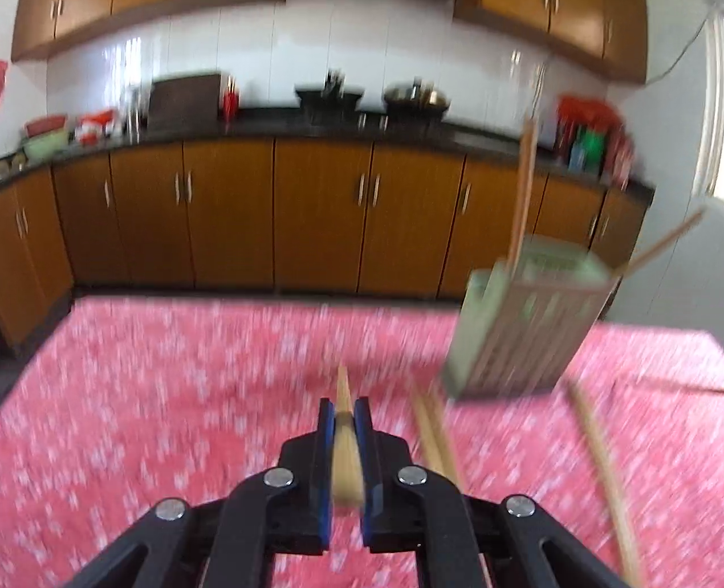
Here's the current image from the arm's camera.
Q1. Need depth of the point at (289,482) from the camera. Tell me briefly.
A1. I'd estimate 0.07 metres.

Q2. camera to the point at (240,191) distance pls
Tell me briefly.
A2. 1.32 metres or so.

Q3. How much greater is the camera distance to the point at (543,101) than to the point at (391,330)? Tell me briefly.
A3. Depth difference is 1.29 metres.

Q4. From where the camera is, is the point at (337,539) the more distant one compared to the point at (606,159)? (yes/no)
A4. No.

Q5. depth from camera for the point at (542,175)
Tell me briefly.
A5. Roughly 1.37 metres from the viewpoint.

